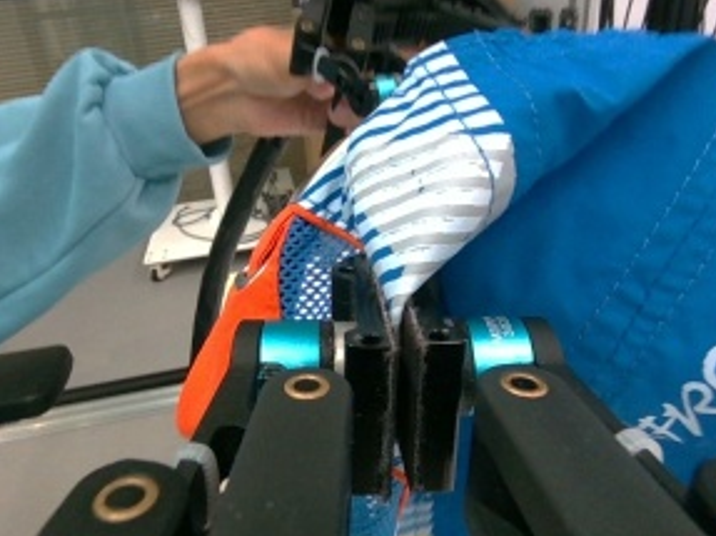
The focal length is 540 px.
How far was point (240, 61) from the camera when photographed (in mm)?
297

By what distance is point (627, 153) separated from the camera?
0.380ft

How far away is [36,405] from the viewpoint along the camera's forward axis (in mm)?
441

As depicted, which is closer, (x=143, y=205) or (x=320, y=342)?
(x=320, y=342)

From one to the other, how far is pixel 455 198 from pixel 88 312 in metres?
2.10

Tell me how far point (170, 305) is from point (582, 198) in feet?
6.45

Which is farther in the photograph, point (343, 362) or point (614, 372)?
point (614, 372)

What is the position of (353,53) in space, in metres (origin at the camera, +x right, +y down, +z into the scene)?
(-0.002, -0.087, 0.221)

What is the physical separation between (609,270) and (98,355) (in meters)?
1.82

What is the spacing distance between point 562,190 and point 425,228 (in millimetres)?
35

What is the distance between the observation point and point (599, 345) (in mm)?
126

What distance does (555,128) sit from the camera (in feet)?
0.34

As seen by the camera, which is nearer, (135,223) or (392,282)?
(392,282)

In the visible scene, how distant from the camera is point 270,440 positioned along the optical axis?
0.198 feet

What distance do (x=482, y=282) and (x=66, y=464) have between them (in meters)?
1.51

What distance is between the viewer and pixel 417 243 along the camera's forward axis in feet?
0.32

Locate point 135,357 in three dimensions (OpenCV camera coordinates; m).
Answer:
(-0.695, 0.281, 1.648)

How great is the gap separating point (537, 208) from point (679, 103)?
0.115 feet

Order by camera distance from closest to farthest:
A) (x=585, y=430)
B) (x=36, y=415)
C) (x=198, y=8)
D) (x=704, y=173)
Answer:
(x=585, y=430) < (x=704, y=173) < (x=36, y=415) < (x=198, y=8)

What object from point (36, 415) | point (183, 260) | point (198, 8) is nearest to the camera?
point (36, 415)

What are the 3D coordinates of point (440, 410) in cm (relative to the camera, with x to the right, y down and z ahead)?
(1.3, 2.3, 8.8)

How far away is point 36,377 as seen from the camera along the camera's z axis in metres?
0.46

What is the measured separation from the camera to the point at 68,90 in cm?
32.6
